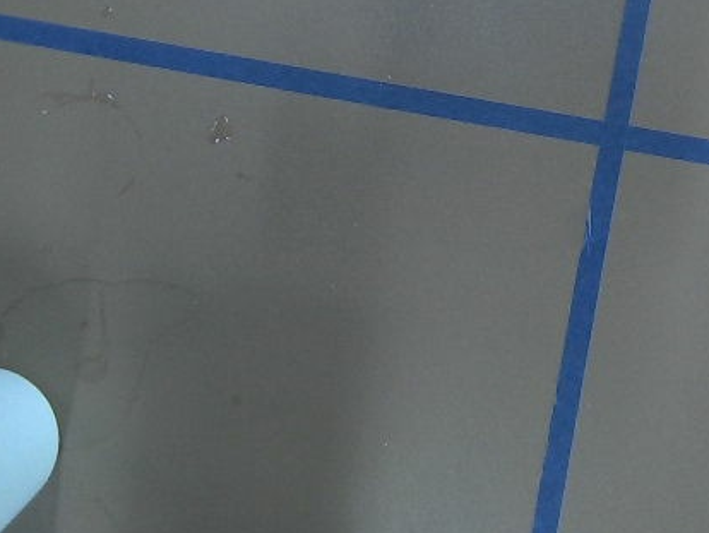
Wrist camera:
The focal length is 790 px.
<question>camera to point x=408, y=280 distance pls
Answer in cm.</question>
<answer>approx. 31.2 centimetres</answer>
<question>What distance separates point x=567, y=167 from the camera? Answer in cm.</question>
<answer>approx. 30.6 centimetres</answer>
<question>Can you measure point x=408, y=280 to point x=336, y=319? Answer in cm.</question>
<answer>approx. 3.2 centimetres</answer>
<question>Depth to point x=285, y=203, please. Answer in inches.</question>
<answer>approx. 12.4 inches</answer>
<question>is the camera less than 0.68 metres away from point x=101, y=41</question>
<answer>yes</answer>
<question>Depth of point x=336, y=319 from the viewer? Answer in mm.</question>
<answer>approx. 315 millimetres</answer>
